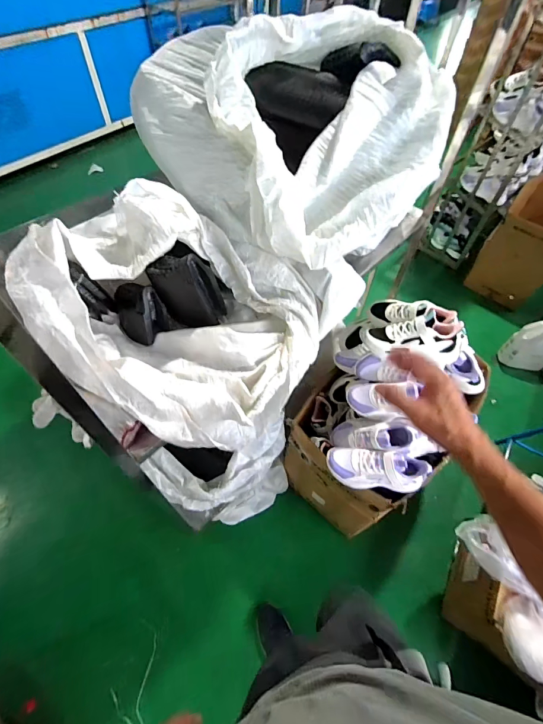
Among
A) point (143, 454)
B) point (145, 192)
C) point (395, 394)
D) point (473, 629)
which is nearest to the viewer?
point (395, 394)

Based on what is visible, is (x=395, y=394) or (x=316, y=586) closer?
(x=395, y=394)

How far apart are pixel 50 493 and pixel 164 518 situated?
494 millimetres

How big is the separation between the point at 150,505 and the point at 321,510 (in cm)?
64.5

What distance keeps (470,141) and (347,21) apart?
4.060 ft

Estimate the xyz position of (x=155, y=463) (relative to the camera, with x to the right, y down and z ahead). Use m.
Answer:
(-0.314, 0.274, 0.949)

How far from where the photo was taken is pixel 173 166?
0.822 metres

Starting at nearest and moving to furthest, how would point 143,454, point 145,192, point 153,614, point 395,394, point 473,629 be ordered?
1. point 395,394
2. point 143,454
3. point 145,192
4. point 473,629
5. point 153,614

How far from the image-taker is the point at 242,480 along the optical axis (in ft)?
3.242

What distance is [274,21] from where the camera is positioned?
72.8 centimetres

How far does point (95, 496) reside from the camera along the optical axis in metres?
1.374

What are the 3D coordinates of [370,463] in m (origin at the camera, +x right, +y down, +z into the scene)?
(0.255, 0.260, 0.904)

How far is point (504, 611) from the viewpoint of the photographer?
2.958 ft

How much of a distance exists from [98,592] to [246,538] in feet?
1.807

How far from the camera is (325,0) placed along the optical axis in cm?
96.2

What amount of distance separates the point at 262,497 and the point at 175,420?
89.0 centimetres

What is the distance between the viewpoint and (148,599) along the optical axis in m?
1.232

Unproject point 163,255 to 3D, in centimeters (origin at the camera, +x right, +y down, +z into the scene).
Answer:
(-20.6, -20.4, 67.4)

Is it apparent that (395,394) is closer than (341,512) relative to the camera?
Yes

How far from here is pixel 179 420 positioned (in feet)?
2.090

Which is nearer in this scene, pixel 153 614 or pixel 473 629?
pixel 473 629

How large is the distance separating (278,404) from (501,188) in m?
1.681

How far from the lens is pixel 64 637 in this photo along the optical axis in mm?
1190
